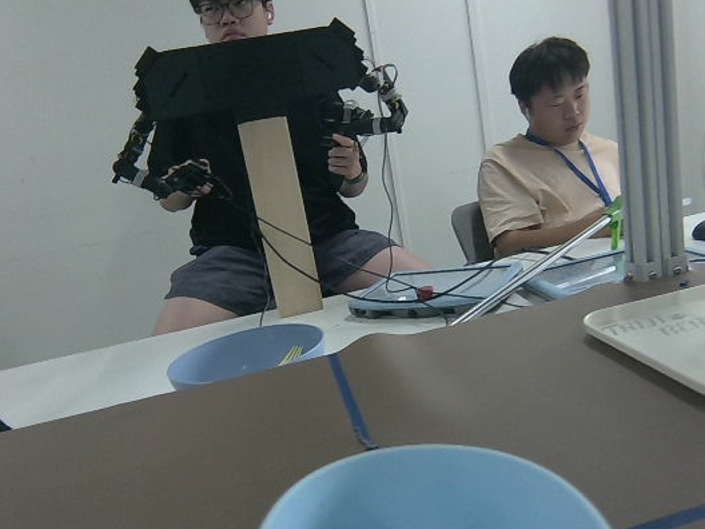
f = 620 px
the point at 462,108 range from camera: 2.61 m
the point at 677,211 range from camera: 0.70 m
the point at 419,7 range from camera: 2.51 m
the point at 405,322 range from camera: 1.08 m
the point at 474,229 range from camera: 1.69 m
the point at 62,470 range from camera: 0.53 m
